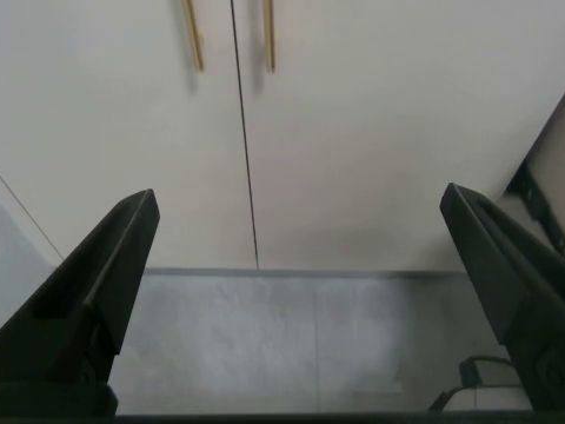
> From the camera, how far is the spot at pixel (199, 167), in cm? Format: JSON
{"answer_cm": 56.2}
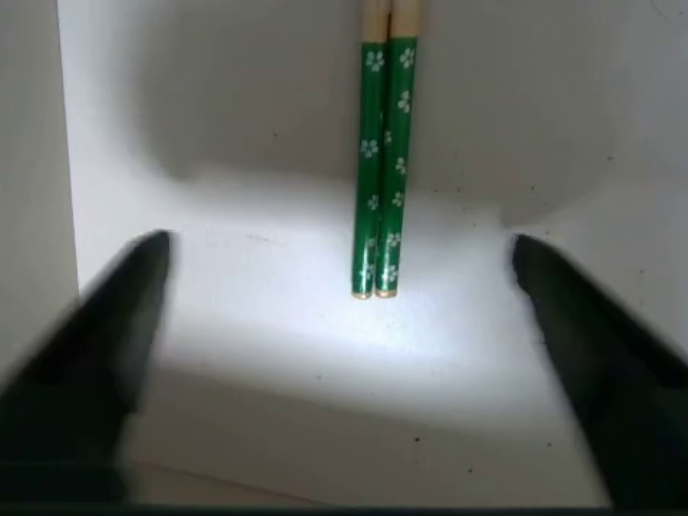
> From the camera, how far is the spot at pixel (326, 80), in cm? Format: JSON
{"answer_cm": 12.9}
